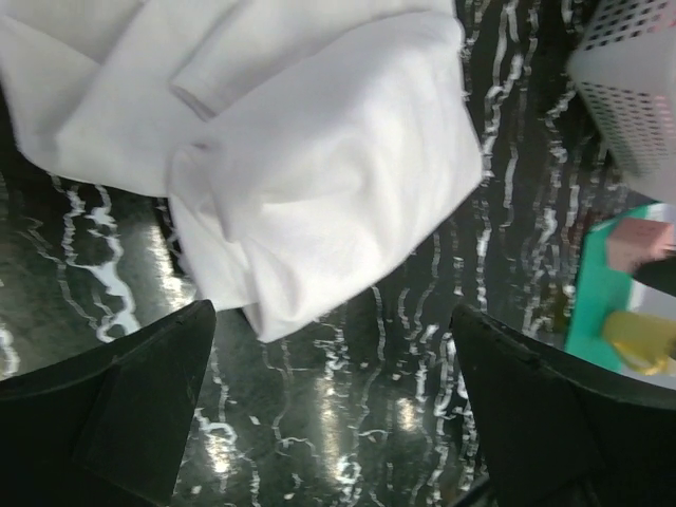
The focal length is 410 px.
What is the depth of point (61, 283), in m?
0.20
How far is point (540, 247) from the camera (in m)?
0.48
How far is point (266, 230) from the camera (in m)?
0.21
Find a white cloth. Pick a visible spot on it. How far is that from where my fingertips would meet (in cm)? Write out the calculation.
Where the fingertips would meet: at (334, 310), depth ≈ 14.9 cm
White cloth: at (308, 189), depth ≈ 20.8 cm
Ahead = object depth − fingertip depth = 20.8 − 14.9 = 5.9 cm
Right of the fingertips ≈ -1.4 cm
Down from the fingertips ≈ -5.4 cm
Distance = √(ahead² + right² + down²) = √(5.9² + (-1.4)² + (-5.4)²) = 8.1 cm
